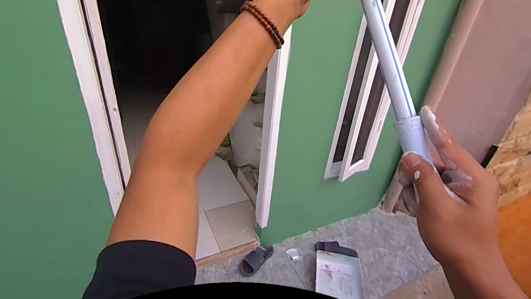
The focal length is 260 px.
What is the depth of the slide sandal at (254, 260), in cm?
164.8
